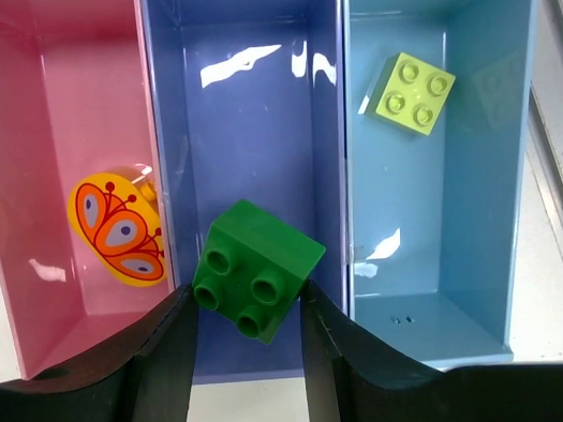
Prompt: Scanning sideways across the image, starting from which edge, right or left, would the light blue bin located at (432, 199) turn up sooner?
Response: right

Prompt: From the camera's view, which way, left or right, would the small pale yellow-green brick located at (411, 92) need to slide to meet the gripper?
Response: left

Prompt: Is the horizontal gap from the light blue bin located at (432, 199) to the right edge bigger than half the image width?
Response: no

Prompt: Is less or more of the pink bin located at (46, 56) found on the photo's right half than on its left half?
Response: less

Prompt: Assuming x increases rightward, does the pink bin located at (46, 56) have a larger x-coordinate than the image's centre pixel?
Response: no

